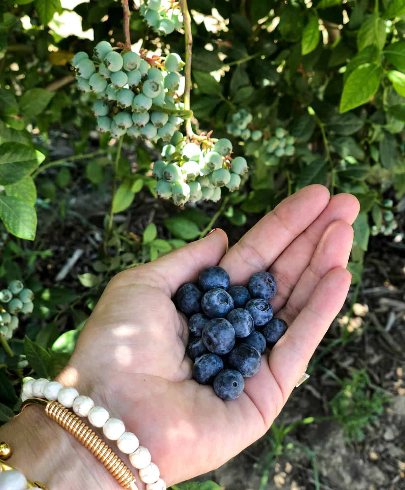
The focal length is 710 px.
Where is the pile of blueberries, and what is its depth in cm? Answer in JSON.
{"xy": [229, 328], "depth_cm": 32.8}
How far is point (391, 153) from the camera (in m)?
0.41
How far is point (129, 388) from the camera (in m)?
0.30
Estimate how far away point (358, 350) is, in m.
0.53
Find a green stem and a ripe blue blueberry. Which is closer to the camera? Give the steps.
Green stem: pixel (114, 189), depth ≈ 41.3 cm
Ripe blue blueberry: pixel (219, 336), depth ≈ 32.3 cm
Comparison: 32.3 < 41.3
Answer: ripe blue blueberry
